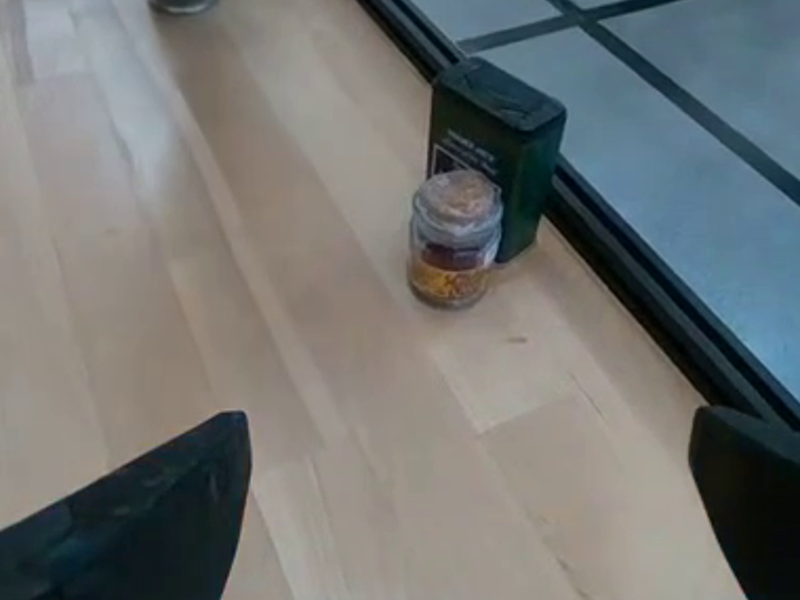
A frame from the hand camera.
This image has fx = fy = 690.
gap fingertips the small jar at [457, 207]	196mm
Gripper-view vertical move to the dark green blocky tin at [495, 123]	up
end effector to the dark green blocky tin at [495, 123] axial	209mm
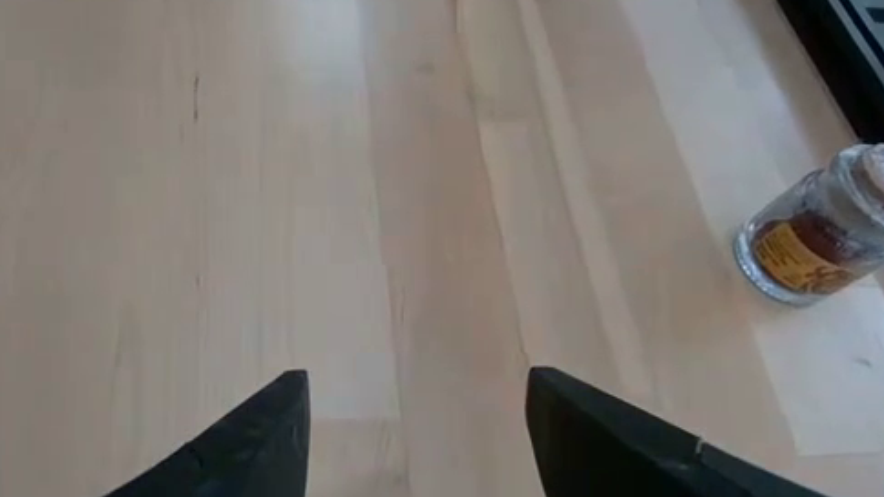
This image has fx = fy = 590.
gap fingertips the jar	195mm
